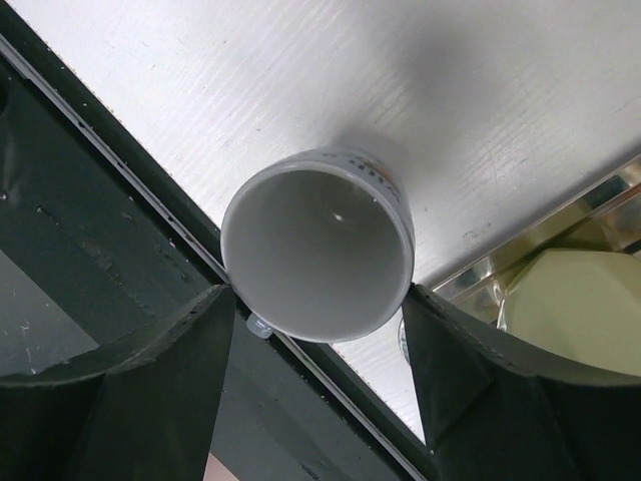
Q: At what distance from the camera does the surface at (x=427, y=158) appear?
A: 0.196 m.
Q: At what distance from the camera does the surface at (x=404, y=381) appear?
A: 0.251 m.
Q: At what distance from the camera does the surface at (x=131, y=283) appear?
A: 0.282 m.
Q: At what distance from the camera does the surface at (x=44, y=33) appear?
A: 0.223 m.
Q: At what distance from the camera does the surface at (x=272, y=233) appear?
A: 0.162 m.
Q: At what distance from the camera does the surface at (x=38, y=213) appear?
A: 0.277 m.
